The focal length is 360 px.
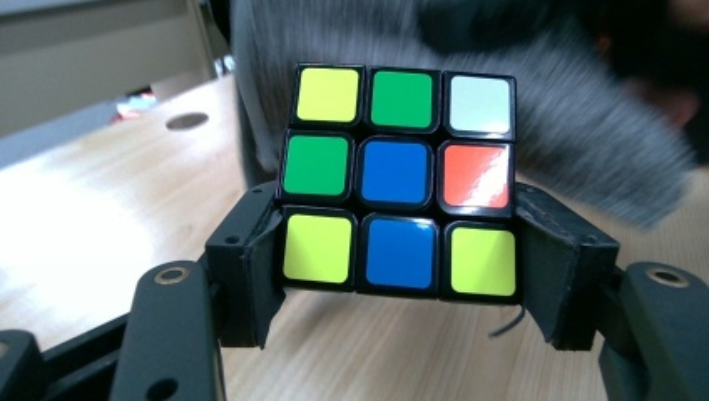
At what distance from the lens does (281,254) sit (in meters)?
0.086

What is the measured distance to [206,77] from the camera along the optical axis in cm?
180.3

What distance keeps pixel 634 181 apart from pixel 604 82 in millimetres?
37

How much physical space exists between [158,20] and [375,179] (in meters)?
1.837

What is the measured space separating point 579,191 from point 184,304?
5.47 inches

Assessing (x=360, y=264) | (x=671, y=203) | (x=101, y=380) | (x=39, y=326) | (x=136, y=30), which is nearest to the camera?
(x=101, y=380)

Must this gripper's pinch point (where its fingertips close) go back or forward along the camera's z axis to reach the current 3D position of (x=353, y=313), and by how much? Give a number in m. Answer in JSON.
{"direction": "forward", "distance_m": 0.094}

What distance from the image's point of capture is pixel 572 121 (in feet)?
0.427

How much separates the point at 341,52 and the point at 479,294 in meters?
0.094

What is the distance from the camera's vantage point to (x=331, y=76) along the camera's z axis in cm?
9.4

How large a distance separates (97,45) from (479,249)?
173.7 cm

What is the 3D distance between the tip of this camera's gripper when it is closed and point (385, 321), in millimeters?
110

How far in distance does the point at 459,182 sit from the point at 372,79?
0.114ft

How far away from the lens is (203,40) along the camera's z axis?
1.701 meters

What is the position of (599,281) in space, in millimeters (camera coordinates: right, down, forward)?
(46, 15, 67)

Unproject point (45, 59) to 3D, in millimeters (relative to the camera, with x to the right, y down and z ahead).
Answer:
(-1063, -488, 1242)

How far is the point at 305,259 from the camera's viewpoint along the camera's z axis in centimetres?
8.5

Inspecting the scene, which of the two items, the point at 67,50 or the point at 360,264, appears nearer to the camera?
the point at 360,264

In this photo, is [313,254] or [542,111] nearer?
[313,254]

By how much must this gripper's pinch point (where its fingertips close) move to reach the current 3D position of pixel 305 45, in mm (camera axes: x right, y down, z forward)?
(-27, -57, 17)

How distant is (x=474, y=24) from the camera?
124 millimetres

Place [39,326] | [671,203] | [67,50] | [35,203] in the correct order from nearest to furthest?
1. [671,203]
2. [39,326]
3. [35,203]
4. [67,50]

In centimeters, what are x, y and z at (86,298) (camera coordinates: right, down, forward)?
(-16.7, 6.1, 22.4)

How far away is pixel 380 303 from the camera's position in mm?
210

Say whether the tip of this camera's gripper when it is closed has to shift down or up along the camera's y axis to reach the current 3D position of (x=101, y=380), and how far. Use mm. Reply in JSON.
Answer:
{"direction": "down", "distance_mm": 28}

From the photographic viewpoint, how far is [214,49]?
1.769 m

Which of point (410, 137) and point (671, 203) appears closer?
point (410, 137)
